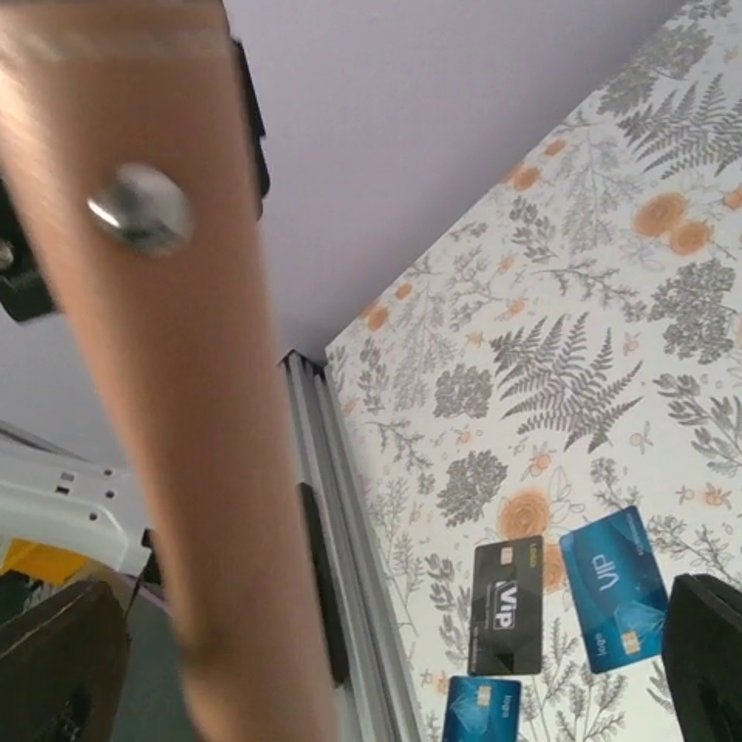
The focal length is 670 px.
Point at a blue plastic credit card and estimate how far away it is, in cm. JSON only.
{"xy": [619, 591], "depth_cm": 37.5}
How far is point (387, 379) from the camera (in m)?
0.635
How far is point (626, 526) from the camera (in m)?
0.390
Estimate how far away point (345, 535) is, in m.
0.563
